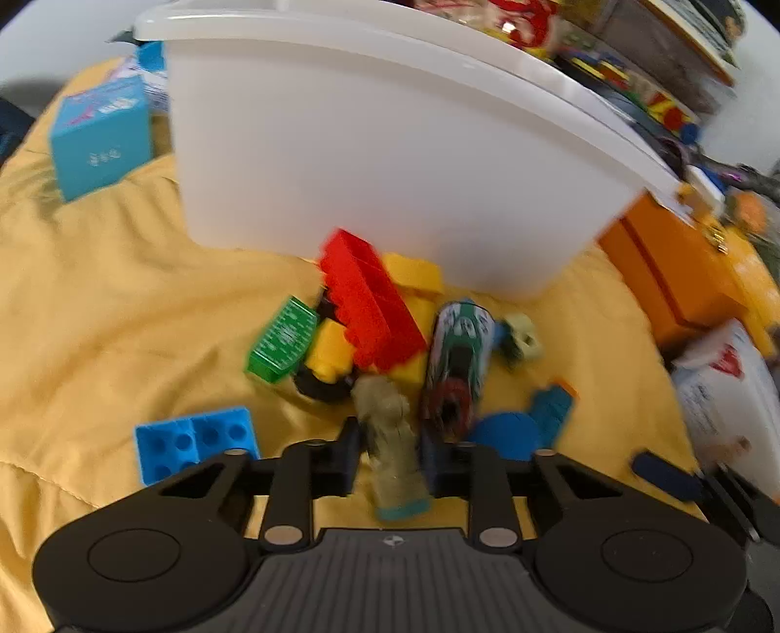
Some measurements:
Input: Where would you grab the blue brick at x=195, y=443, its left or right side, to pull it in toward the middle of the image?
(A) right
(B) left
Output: (A)
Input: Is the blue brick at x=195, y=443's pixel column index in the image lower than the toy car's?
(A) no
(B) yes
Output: (B)
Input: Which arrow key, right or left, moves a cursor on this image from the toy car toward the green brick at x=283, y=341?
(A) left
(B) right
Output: (A)
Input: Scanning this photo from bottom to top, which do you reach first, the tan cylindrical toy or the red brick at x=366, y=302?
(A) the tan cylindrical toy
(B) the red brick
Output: (A)
